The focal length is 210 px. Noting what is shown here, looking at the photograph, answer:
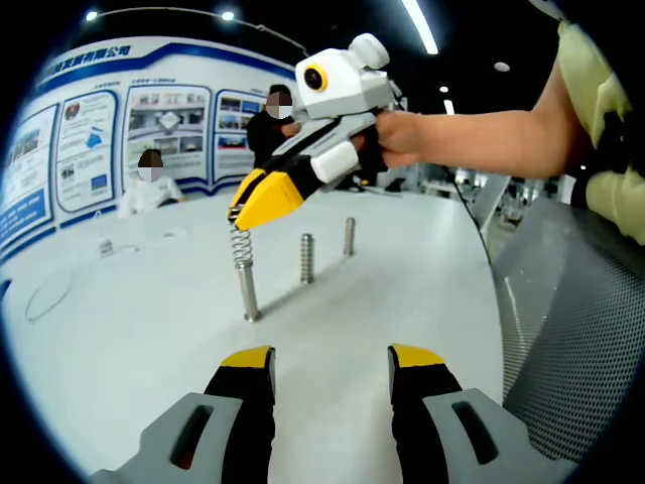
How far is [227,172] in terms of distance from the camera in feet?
7.080

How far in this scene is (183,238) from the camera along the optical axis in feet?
1.240

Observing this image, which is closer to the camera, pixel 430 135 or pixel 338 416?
pixel 338 416

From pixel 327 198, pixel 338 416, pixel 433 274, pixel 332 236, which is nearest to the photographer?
pixel 338 416

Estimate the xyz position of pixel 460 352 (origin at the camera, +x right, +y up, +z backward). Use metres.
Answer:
(0.115, -0.091, -0.142)

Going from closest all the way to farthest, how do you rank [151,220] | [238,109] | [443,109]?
[151,220] → [238,109] → [443,109]

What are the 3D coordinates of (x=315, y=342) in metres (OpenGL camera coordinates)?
(-0.009, -0.077, -0.162)

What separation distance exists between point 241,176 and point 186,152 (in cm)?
77.7

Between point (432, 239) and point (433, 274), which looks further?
point (432, 239)

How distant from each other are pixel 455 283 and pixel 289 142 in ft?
0.872

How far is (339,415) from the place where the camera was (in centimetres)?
10.0

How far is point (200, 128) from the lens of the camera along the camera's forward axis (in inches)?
66.05

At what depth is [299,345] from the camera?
15.8cm

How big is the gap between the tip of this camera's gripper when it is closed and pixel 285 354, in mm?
54

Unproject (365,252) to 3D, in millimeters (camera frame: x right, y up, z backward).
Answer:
(62, -9, -347)

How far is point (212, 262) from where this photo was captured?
286mm

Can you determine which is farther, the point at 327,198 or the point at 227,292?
the point at 327,198

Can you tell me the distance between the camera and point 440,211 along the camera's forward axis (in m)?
0.806

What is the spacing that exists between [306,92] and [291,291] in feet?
0.674

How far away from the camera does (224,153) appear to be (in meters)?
2.033

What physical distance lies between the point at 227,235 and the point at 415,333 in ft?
1.255

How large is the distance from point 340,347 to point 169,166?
226.1 cm

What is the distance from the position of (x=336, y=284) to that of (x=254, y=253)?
149 mm

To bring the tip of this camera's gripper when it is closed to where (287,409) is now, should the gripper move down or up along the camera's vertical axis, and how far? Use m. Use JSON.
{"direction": "down", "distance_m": 0.042}

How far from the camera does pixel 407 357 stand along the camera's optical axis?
88 mm

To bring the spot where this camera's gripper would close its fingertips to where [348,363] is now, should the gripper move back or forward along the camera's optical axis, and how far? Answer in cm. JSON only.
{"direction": "forward", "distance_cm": 2.7}

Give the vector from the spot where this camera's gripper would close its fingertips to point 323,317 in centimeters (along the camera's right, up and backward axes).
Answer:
(-0.7, -0.7, -7.8)
